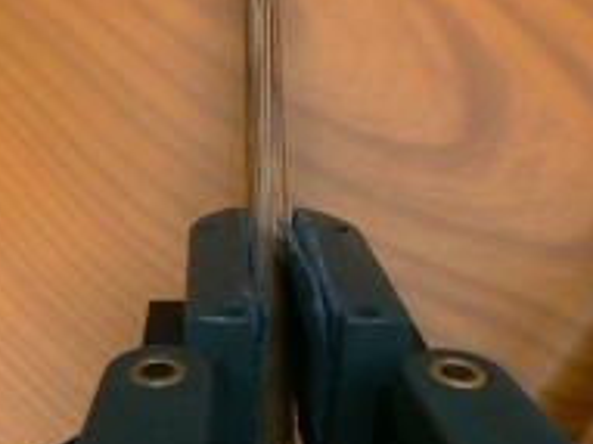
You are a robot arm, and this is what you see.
measured depth of the spot at (147,284): 0.123 m
farther from lens, the spot at (144,159) or the spot at (485,371): the spot at (144,159)
the spot at (144,159)–the spot at (485,371) distance: 0.080 m
